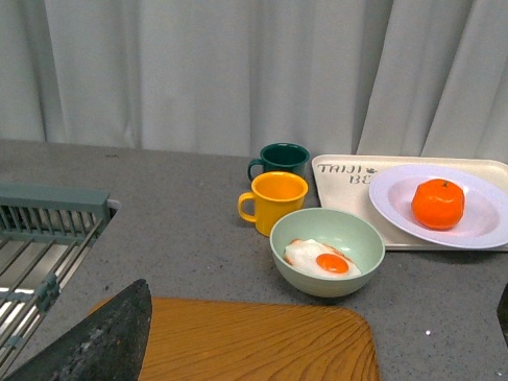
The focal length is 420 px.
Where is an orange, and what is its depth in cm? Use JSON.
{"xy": [437, 205], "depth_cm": 57.6}
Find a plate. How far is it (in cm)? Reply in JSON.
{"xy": [490, 223], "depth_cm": 62.2}
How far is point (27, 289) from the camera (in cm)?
56.8
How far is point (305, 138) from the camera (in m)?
0.758
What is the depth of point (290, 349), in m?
0.405
